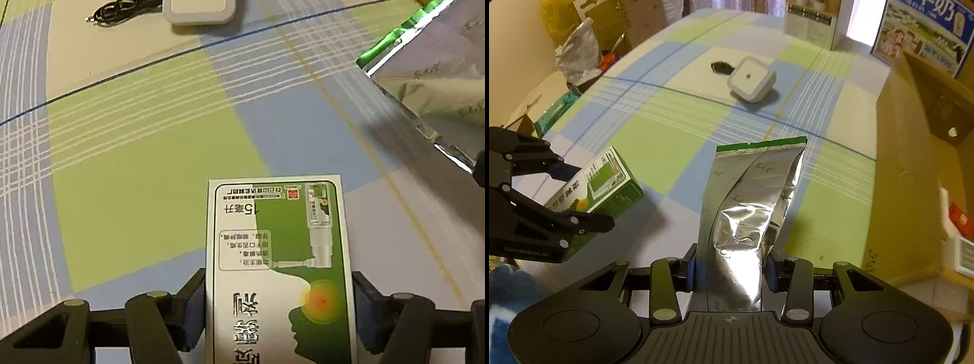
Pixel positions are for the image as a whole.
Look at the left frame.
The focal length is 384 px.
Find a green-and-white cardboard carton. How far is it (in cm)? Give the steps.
Location: (279, 270)
Endpoints: (207, 280), (349, 279)
Size in the image = √((349 − 207)² + (280 − 279)²) = 142 px
Actual size ≈ 5.1 cm
Depth = focal length × actual size / size in the image = 384 × 5.1 / 142 = 13.8 cm
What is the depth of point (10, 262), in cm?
21.3
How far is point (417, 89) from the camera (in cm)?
18.6
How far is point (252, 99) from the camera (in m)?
0.283
